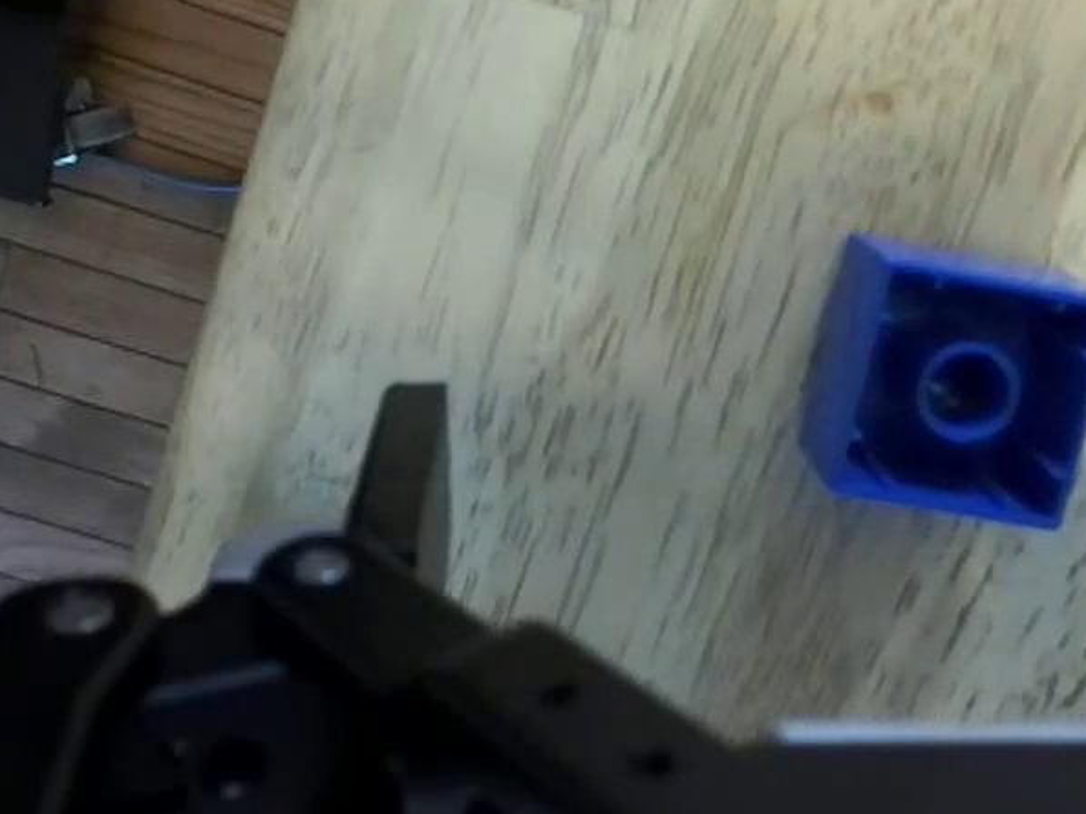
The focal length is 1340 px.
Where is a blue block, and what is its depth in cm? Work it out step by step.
Location: (964, 339)
Opposite edges: (931, 507), (979, 258)
Size in pixels = sqrt((979 - 931)^2 + (507 - 258)^2) = 254 px
Real size ≈ 3.4 cm
Depth = focal length * real size / size in pixels = 1340 * 3.4 / 254 = 17.9 cm
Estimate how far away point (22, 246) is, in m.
1.131
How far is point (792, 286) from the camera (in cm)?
18.9
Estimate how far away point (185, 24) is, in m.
1.092
